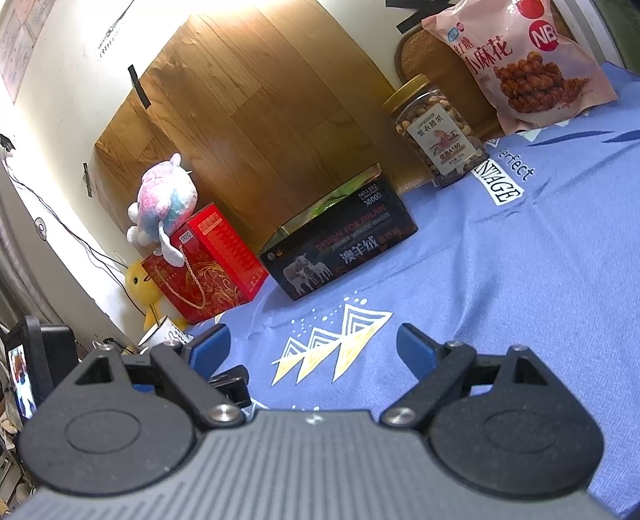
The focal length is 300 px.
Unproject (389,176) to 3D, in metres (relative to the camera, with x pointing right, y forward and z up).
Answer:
(0.129, 0.492, 0.143)

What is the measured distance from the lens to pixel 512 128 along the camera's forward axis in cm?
34.6

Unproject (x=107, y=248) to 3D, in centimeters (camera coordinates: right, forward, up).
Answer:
(-63.8, 75.6, 3.1)

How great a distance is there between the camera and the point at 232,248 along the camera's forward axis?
0.564 m

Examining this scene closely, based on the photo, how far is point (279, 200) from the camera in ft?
1.857

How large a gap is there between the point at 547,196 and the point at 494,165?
124mm

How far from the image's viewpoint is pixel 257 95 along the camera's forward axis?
1.494 feet

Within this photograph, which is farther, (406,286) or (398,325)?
(406,286)

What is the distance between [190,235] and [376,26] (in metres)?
0.486

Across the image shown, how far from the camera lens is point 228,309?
58.0cm

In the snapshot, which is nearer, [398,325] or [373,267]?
[398,325]

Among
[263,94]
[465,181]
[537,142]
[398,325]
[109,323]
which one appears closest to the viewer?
[398,325]

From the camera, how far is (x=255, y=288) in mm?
569

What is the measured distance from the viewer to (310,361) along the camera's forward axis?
0.886 ft

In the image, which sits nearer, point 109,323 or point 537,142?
point 537,142

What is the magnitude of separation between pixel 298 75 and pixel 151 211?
0.344 meters

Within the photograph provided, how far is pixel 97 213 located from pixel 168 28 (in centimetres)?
55.0

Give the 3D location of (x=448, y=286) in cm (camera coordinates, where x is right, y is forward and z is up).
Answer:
(10.5, 21.7, -2.1)

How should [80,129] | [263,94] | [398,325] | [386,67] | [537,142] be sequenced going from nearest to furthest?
[398,325] < [537,142] < [386,67] < [263,94] < [80,129]

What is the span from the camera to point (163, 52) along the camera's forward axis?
0.431 metres

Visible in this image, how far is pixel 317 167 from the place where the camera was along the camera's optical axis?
514 mm

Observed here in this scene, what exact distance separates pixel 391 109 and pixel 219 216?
1.230 feet

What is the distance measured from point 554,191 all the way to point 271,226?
1.652 feet
